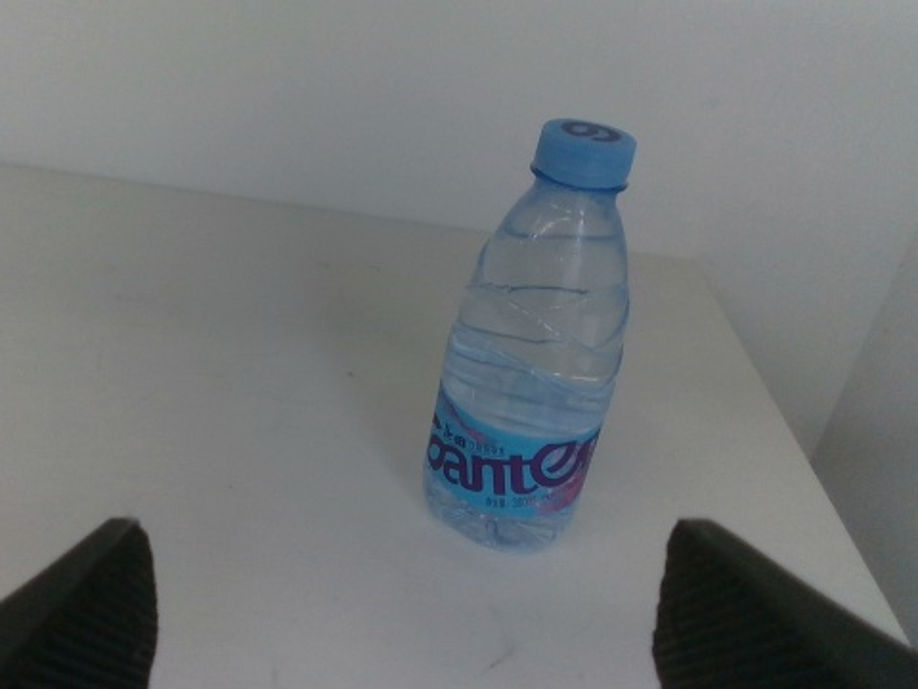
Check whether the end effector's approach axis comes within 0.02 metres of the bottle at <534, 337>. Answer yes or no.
no
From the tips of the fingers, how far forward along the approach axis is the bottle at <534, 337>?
The bottle at <534, 337>: 18.1 centimetres.
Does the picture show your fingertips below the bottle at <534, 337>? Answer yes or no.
Yes.
